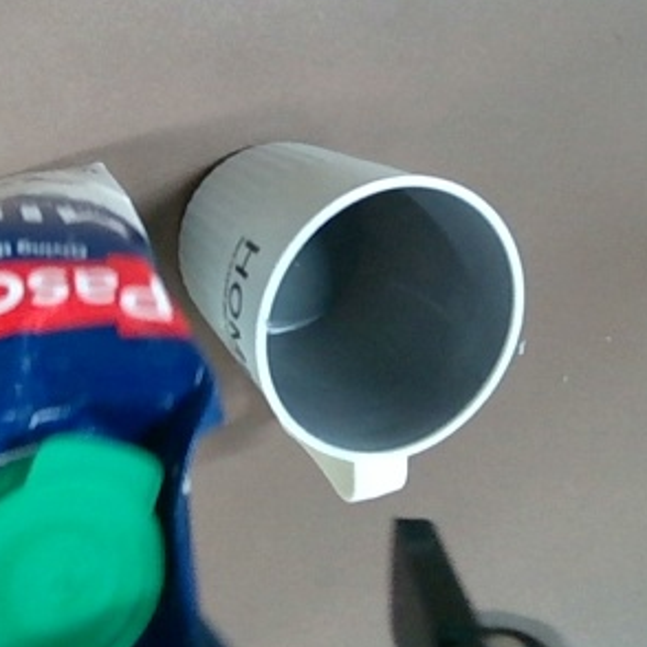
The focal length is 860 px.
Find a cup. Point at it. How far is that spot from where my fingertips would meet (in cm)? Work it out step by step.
Where the fingertips would meet: at (188, 582), depth ≈ 16.4 cm
Cup: at (359, 282), depth ≈ 32.0 cm
Ahead = object depth − fingertip depth = 32.0 − 16.4 = 15.6 cm
Right of the fingertips ≈ 5.4 cm
Down from the fingertips ≈ -5.4 cm
Distance = √(ahead² + right² + down²) = √(15.6² + 5.4² + (-5.4)²) = 17.4 cm
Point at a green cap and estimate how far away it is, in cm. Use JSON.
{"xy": [47, 560], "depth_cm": 11.5}
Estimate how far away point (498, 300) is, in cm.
24.9
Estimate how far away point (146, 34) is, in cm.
28.6
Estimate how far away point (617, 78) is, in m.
0.347
